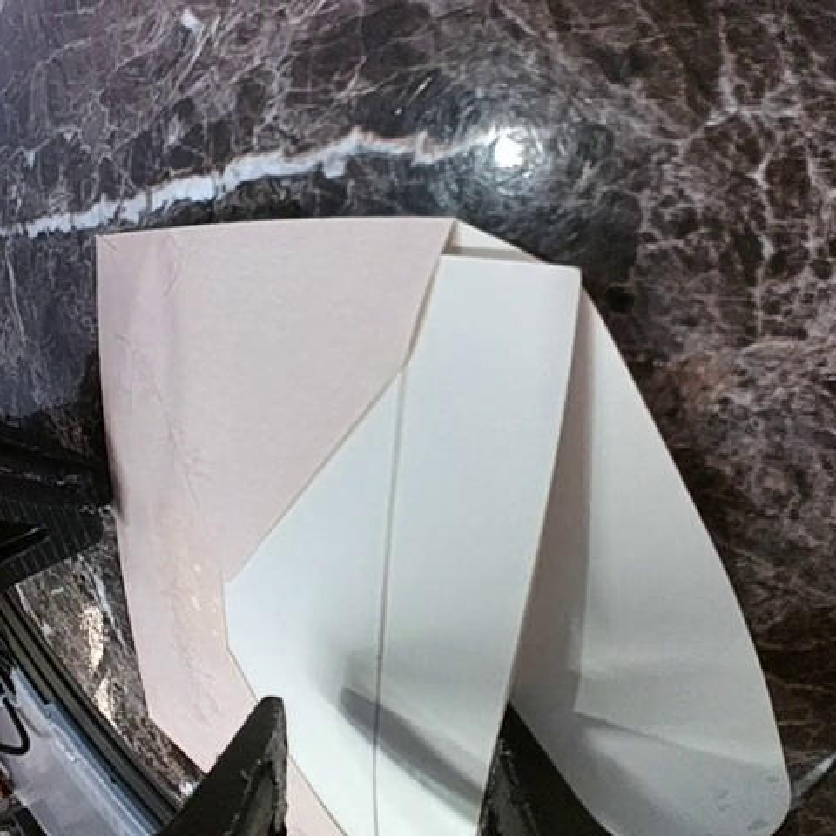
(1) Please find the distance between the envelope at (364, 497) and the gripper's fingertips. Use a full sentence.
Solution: Right now, the envelope at (364, 497) is 4 centimeters from the gripper tips.
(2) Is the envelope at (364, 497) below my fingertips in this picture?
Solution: No.
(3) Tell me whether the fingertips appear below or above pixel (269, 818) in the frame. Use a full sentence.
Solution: In the frame, the fingertips are above pixel (269, 818).
